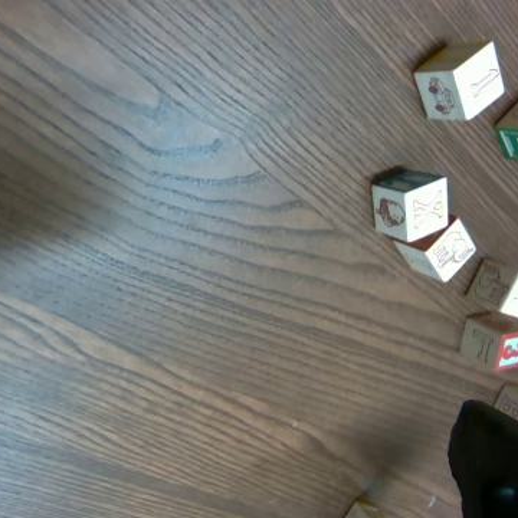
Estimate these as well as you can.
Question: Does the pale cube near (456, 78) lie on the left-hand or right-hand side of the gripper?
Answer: right

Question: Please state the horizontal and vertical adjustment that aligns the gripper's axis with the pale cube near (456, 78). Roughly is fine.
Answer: right 0.14 meters, up 0.05 meters

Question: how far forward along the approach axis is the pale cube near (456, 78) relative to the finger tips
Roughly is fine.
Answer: 0.20 meters

